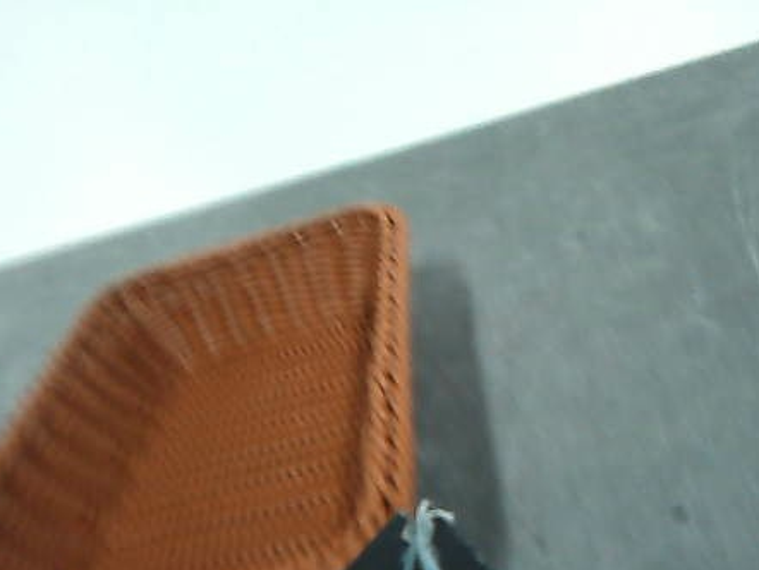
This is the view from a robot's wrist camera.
Q1. Give the pixel coordinates of the wicker basket. Answer in JSON.
A1. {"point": [191, 469]}

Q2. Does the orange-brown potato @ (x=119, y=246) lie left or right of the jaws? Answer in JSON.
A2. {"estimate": null}

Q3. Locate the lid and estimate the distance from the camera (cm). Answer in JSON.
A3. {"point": null, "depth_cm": null}

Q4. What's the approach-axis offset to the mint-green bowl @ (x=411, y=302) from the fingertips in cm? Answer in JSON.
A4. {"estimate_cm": null}

